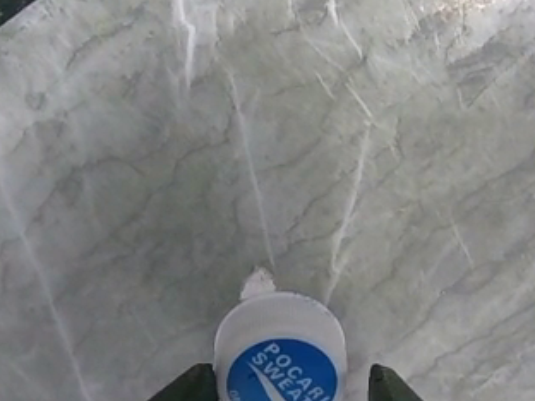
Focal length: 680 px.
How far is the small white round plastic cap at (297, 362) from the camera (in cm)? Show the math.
Actual size: about 2.7 cm
Endpoints: (215, 362), (345, 362)
Size in the image = 345 - 215 = 130 px
Depth = focal length * actual size / size in the image = 680 * 2.7 / 130 = 14.1 cm
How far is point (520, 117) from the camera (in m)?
0.138
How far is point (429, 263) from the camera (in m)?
0.153
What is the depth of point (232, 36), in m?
0.127
